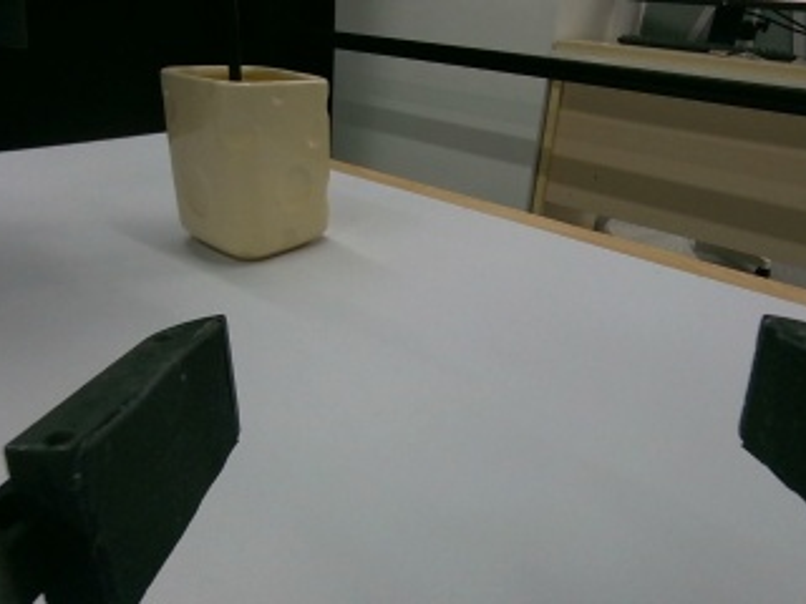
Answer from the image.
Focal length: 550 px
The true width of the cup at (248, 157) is 9.7 centimetres.
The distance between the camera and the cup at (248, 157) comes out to 31.7 centimetres.
